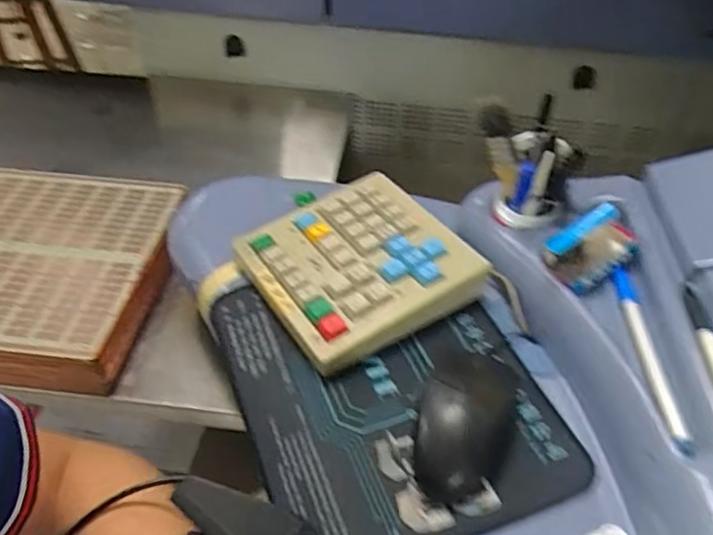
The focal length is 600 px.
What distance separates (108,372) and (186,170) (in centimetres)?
38.0

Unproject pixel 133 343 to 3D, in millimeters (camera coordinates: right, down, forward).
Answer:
(-217, 74, 584)

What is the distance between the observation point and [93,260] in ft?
1.988

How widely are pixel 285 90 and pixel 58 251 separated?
18.90 inches

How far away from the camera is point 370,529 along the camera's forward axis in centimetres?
36.2

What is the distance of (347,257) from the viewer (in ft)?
1.617

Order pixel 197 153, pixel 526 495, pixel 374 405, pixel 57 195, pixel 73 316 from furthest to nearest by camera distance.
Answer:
pixel 197 153, pixel 57 195, pixel 73 316, pixel 374 405, pixel 526 495

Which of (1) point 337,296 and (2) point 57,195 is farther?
(2) point 57,195

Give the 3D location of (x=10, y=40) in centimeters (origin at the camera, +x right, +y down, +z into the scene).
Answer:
(-132.6, -86.9, 230.1)

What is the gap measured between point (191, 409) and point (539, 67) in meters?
0.679

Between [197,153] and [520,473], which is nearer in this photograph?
[520,473]

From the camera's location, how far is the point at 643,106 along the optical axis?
0.898 metres

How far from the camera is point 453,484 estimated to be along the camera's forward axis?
374 mm

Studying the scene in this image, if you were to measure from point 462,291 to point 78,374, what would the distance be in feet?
1.154

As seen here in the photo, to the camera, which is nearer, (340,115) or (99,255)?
(99,255)

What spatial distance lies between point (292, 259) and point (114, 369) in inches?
8.27

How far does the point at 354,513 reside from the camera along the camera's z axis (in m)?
0.369

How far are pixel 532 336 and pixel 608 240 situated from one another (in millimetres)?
95

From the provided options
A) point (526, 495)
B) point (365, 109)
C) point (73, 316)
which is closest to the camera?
point (526, 495)

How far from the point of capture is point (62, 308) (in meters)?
0.570

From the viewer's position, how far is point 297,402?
0.426 m

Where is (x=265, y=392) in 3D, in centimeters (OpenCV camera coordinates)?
(-6.6, 9.1, 43.7)

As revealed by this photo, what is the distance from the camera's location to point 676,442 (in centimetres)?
34.8
